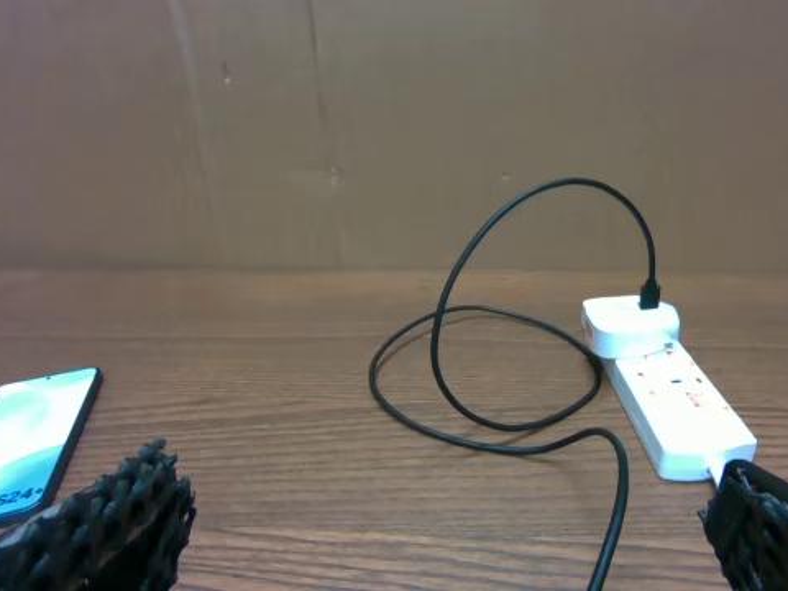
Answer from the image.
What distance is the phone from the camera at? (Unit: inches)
13.7

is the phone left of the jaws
Yes.

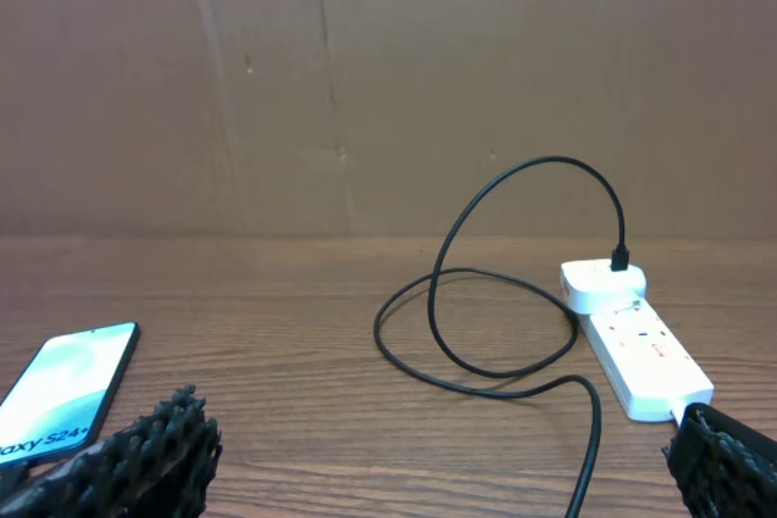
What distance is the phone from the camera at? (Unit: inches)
13.5

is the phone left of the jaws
Yes.

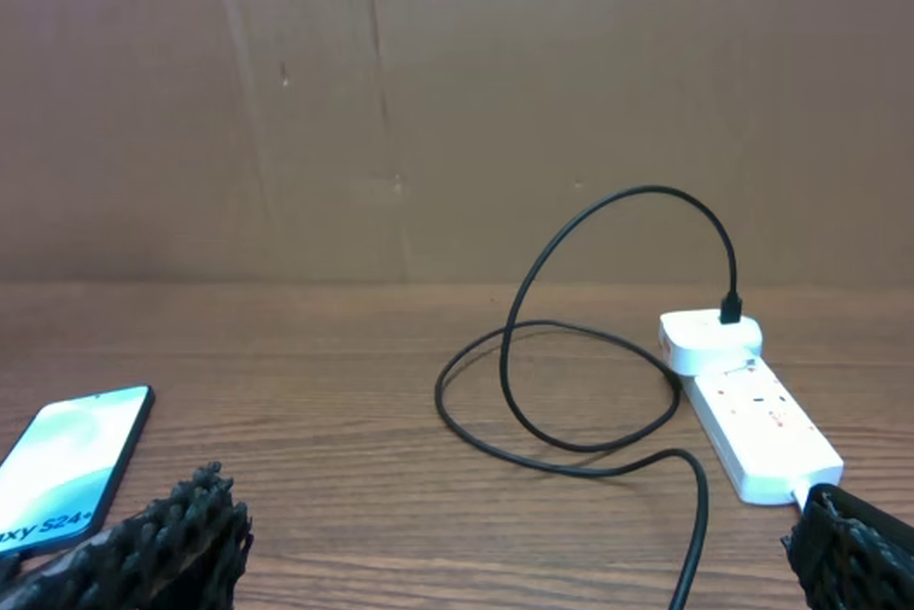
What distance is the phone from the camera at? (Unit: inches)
13.5

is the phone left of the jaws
Yes.

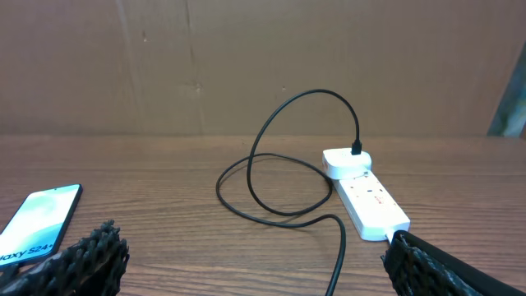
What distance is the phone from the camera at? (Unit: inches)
13.5

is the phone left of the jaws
Yes.

